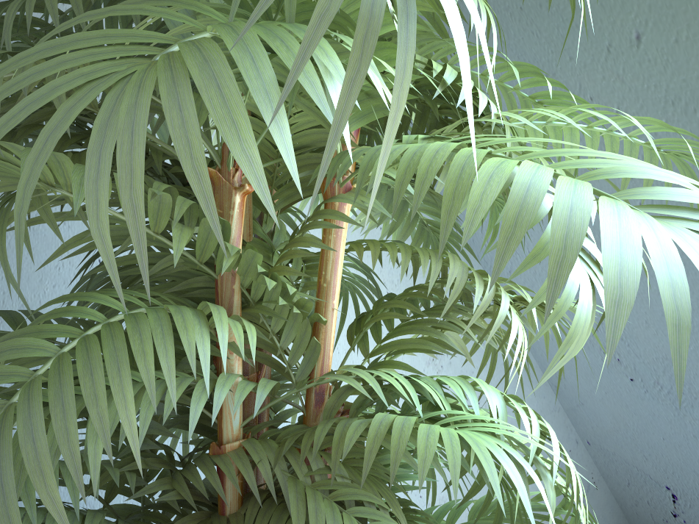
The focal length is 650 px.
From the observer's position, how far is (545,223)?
5.55ft

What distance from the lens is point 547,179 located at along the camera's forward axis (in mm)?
325

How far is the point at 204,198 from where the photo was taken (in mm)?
245

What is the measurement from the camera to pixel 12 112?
0.85ft

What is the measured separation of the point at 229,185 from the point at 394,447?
0.27 meters

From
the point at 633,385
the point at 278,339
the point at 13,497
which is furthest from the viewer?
the point at 633,385

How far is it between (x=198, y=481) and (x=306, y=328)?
0.57 ft

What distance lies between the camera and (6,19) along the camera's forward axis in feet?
1.73

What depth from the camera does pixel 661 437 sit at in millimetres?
1877

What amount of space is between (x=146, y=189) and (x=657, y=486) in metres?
2.07

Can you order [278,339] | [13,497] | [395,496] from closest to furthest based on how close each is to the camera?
[13,497] < [395,496] < [278,339]

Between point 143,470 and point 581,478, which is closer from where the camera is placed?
point 143,470

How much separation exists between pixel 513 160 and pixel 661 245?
0.39ft

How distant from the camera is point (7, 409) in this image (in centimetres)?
42

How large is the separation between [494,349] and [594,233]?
77 cm

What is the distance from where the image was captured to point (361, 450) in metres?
0.64

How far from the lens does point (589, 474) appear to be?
7.57ft

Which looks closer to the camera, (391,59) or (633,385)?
(391,59)

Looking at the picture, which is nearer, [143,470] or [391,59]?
[391,59]

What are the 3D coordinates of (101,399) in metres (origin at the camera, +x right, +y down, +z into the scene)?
(-0.16, 0.09, 0.42)

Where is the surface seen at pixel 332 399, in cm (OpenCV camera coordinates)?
(-2, 14, 66)

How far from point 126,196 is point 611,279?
190 millimetres

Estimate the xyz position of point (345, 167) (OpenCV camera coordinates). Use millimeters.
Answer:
(-3, -65, 448)
